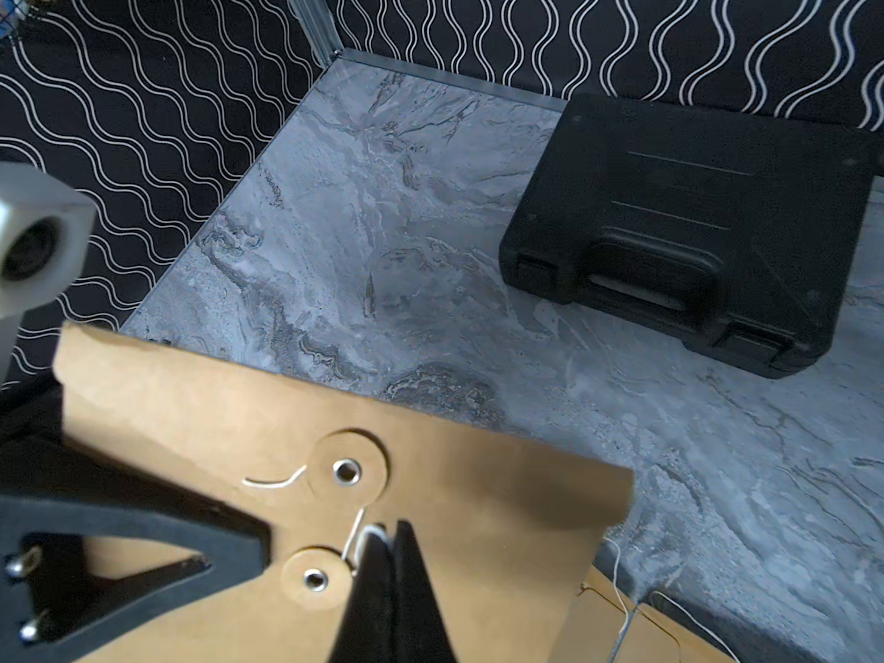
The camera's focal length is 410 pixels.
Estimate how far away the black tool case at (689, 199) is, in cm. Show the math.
Real size ≈ 19.0 cm
Opposite edges: (656, 329), (713, 110)
Size in pixels = √((713 − 656)² + (329 − 110)²) = 226 px
Distance = focal length × real size ÷ size in pixels = 410 × 19.0 ÷ 226 = 34.5 cm
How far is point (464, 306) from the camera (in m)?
0.425
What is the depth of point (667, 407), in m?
0.338
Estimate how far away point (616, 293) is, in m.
0.350
